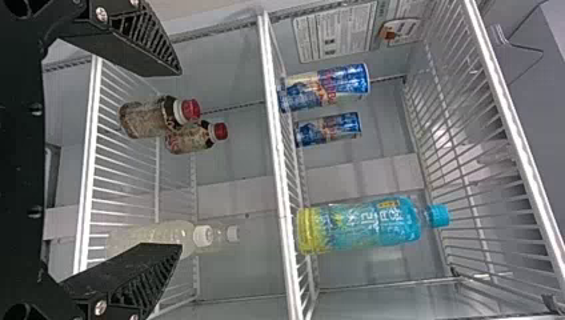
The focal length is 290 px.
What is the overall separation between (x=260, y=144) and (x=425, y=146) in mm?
393

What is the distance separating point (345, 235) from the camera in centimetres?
38.5

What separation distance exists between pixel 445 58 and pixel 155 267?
20.43 inches

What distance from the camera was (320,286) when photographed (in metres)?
0.663

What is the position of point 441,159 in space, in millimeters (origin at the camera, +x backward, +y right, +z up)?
(-592, 318, -1)

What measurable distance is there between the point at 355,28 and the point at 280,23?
139mm

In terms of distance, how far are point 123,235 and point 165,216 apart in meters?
0.277

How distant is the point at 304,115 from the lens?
751 mm

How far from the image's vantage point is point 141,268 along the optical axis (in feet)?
0.452

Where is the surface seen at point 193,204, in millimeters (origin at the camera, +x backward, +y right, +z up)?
(-725, -233, -115)

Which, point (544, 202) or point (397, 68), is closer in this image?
point (544, 202)

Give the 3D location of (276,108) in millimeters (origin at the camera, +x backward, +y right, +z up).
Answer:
(-390, -14, 67)

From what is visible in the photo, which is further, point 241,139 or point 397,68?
point 241,139

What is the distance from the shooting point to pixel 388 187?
666 mm

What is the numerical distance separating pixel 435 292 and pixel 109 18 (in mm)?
592

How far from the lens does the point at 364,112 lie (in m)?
0.736

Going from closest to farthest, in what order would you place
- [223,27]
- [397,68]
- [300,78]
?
1. [300,78]
2. [223,27]
3. [397,68]

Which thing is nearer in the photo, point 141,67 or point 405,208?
point 141,67

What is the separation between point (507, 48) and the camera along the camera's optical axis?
15.11 inches

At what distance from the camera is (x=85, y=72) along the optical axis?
0.549 m

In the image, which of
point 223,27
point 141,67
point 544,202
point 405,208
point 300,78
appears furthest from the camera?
point 223,27

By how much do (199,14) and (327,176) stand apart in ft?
1.414

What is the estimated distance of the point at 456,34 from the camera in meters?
0.432
